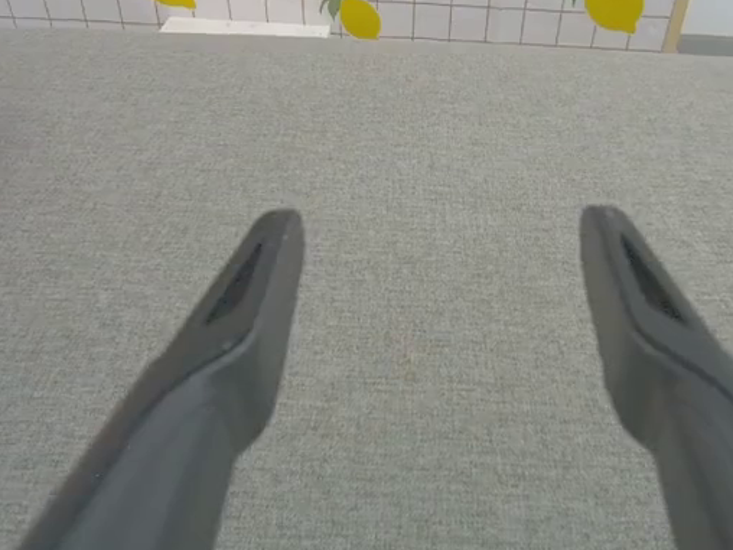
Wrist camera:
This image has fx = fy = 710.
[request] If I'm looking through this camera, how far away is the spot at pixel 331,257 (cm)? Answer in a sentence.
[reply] The distance from the camera to the spot at pixel 331,257 is 26.3 centimeters.
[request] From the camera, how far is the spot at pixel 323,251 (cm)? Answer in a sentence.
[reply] In this image, the depth of the spot at pixel 323,251 is roughly 26.5 centimeters.
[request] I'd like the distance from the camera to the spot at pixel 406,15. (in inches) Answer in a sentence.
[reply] The spot at pixel 406,15 appears at a camera distance of 35.2 inches.
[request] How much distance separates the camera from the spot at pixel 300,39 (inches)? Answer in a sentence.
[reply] From where the picture was taken, the spot at pixel 300,39 is about 16.7 inches away.
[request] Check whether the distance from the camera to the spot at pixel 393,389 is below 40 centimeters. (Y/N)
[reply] Y
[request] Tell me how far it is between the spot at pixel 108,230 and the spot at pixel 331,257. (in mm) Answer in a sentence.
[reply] From the spot at pixel 108,230 to the spot at pixel 331,257 it is 88 millimeters.
